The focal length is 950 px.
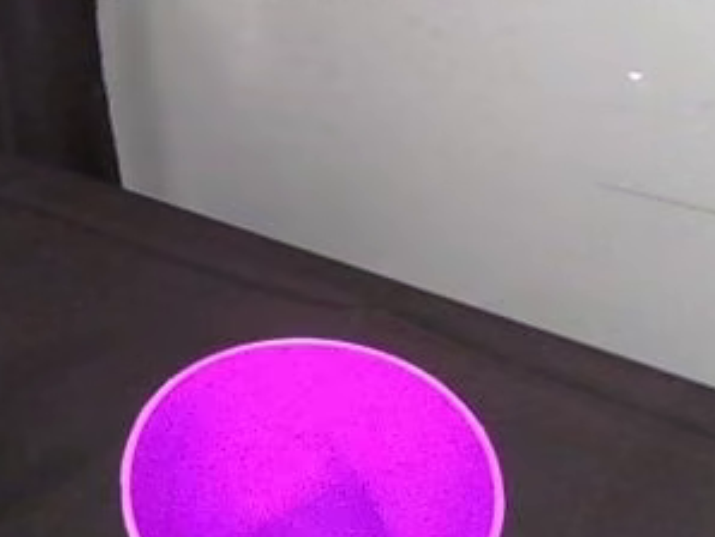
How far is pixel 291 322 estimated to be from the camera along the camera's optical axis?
516 millimetres

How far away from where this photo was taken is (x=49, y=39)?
0.834m

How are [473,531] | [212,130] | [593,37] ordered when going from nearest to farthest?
[473,531]
[593,37]
[212,130]

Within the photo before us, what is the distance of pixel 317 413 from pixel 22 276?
0.423 m

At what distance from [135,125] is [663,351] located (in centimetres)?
57.8

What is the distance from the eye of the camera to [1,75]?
865 mm

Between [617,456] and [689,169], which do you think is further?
[689,169]

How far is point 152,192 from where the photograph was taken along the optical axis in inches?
41.15

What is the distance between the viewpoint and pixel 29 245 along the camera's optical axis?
0.580 meters

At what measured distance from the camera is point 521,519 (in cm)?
40.2

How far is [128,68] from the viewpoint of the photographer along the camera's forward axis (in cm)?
97.4

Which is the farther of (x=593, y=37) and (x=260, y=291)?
(x=593, y=37)

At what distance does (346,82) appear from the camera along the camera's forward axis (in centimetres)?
83.2

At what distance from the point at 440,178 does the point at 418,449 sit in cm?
66.6

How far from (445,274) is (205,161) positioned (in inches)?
11.20

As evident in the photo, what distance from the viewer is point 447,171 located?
0.818 metres

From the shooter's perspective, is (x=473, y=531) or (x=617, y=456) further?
(x=617, y=456)

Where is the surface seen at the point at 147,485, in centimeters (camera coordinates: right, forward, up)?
(-3.6, 15.8, -3.7)

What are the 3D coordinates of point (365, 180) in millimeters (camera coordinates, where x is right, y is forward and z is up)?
(6, 870, 79)

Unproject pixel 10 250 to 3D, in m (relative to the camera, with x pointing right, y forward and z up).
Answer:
(-0.219, 0.577, 0.012)

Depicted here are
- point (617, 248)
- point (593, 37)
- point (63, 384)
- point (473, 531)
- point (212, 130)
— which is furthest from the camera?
point (212, 130)

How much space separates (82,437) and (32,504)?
0.148 ft

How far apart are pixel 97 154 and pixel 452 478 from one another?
75.0cm
